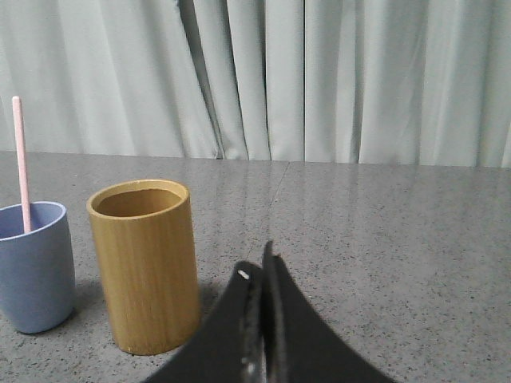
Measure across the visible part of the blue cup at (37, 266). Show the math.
Real size ≈ 12.1 cm
Endpoints: (37, 202), (37, 332)
Apparent size = 332 - 202 = 130 px
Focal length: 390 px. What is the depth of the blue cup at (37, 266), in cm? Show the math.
Depth = focal length · real size / apparent size = 390 · 12.1 / 130 = 36.3 cm
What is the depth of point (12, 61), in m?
0.862
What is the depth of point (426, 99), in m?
0.739
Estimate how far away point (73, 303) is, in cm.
39.0
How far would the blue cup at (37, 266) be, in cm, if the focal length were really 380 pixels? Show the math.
Depth = focal length · real size / apparent size = 380 · 12.1 / 130 = 35.4 cm
